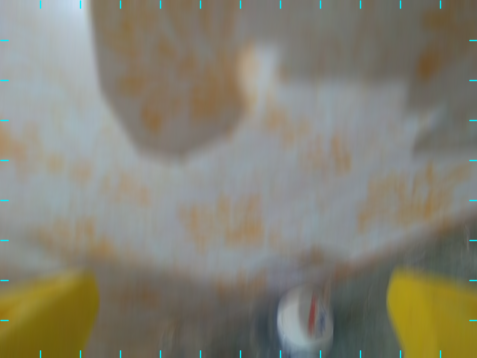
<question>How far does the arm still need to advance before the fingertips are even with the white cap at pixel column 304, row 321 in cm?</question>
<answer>4.3</answer>
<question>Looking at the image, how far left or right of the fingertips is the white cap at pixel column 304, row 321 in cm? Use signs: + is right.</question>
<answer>3.5</answer>
